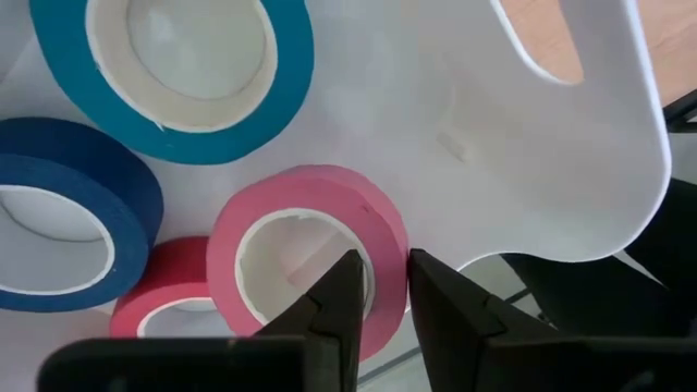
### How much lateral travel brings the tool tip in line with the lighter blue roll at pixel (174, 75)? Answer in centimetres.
6.6 cm to the left

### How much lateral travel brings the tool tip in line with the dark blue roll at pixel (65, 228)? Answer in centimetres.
11.1 cm to the left

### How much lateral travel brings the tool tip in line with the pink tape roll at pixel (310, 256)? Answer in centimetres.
2.5 cm to the left

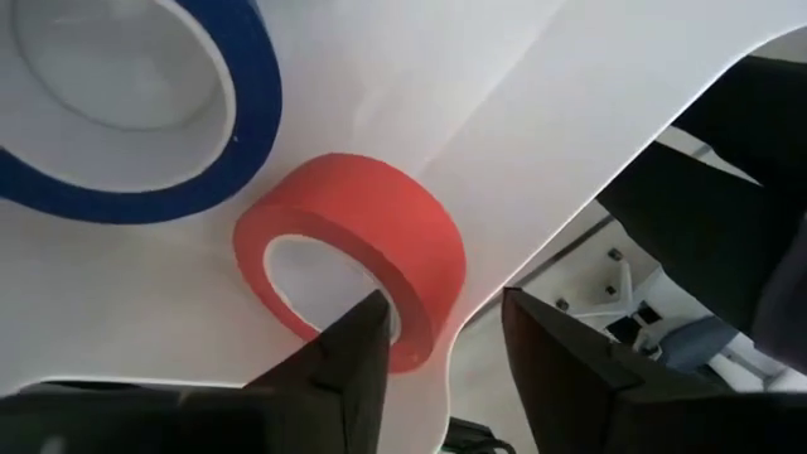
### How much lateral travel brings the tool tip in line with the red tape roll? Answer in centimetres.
2.0 cm to the left

